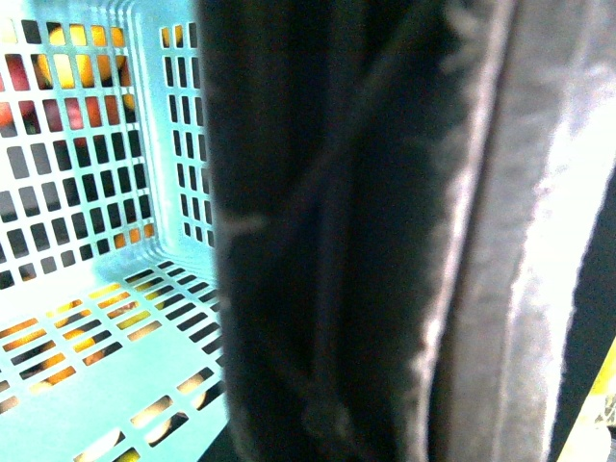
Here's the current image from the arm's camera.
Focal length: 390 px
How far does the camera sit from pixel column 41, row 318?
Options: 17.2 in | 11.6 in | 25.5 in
11.6 in
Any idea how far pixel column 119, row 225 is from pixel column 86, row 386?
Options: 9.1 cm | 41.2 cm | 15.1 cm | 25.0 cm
15.1 cm
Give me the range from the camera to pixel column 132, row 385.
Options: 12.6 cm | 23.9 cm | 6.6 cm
23.9 cm
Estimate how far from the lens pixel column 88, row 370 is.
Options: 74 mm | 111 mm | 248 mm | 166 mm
248 mm
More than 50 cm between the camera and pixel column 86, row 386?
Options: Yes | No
No
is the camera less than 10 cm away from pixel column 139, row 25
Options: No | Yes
No
